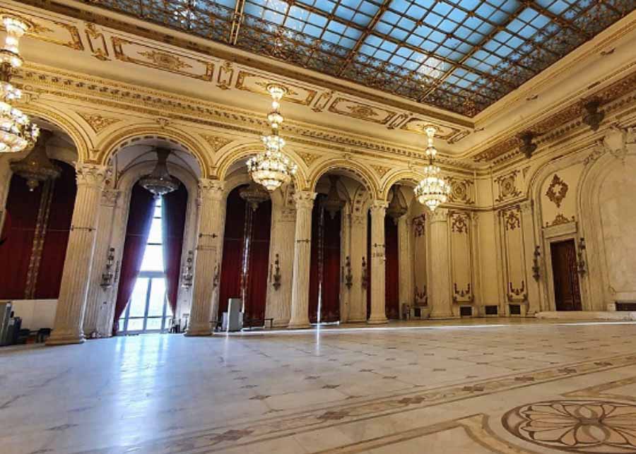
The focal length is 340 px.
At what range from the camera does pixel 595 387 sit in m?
2.13

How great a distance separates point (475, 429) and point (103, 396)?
243 cm

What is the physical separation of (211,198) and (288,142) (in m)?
2.69

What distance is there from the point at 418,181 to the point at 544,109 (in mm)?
3830

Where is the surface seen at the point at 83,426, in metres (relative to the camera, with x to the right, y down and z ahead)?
(-1.24, 1.06, 1.79)

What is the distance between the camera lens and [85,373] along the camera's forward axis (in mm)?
3330

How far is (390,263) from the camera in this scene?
12.9 metres

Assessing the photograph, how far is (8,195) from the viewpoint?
862cm

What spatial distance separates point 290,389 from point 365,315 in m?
9.48

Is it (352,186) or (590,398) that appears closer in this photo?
(590,398)

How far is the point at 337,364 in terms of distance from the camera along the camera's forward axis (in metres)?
3.35

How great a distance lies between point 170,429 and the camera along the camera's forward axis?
5.60 feet

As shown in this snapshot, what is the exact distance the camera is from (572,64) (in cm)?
782

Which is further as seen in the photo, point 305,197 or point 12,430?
point 305,197

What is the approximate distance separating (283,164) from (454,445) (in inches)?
258

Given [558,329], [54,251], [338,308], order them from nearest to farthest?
[558,329]
[54,251]
[338,308]

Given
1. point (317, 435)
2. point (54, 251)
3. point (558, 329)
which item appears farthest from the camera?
point (54, 251)

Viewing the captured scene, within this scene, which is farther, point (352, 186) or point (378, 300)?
point (352, 186)

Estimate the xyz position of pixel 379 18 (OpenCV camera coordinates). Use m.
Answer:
(1.24, -4.19, 6.79)

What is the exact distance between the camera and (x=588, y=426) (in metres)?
1.49

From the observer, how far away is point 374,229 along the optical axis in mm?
10258

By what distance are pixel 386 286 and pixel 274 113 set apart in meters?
7.82

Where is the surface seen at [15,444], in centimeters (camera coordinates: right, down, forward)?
(-141, 102, 158)
